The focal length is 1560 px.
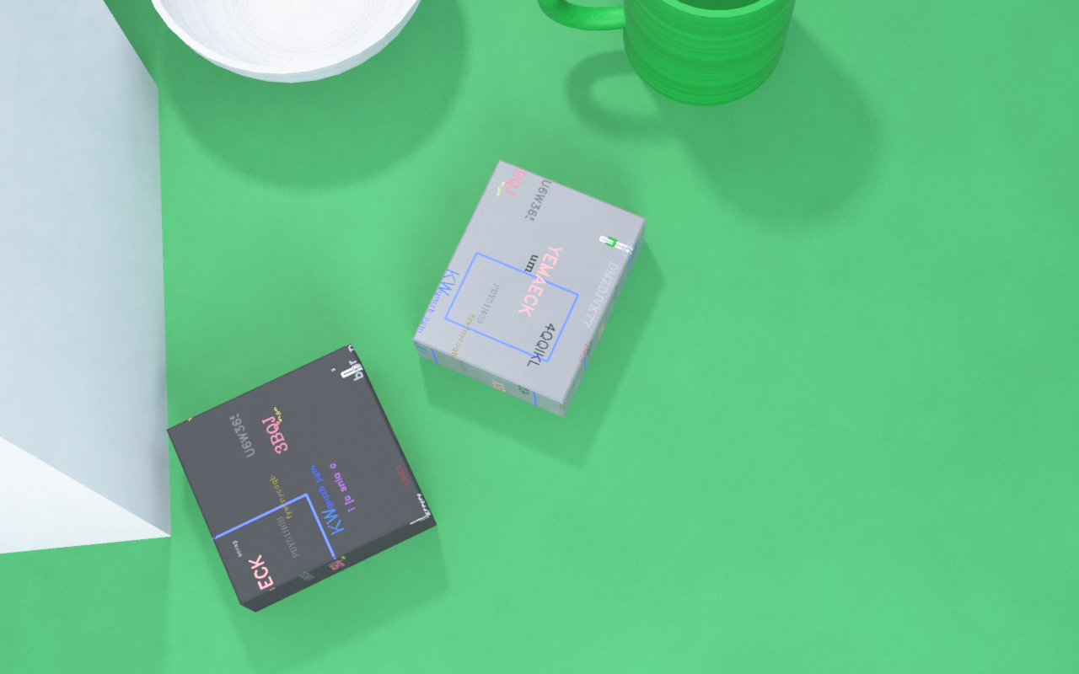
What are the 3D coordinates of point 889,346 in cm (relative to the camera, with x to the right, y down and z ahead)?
(14.5, 0.4, 64.4)

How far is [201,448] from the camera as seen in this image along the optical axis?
2.008 feet

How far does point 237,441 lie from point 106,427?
0.215ft

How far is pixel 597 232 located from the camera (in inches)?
25.00

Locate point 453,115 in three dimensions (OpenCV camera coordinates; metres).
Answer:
(-0.037, -0.097, 0.680)

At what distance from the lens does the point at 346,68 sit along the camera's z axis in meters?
0.650

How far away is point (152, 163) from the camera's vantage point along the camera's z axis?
2.184 ft

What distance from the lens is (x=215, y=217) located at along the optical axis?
0.670 m

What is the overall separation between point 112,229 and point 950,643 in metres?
0.361

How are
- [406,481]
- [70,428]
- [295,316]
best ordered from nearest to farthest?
[70,428]
[406,481]
[295,316]

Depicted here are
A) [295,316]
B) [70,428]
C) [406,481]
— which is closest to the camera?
[70,428]

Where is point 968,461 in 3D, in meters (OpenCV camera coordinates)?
(0.173, 0.050, 0.630)

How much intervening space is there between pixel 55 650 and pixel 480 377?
0.202 metres

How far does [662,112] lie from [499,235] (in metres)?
0.098

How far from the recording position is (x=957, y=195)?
0.661 m

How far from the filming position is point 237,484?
0.607 metres

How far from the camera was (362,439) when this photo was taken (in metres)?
0.611

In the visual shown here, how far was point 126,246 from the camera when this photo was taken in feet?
2.002

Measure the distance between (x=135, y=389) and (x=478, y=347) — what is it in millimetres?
134

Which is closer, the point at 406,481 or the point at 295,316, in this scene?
the point at 406,481

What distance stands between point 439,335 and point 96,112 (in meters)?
0.157
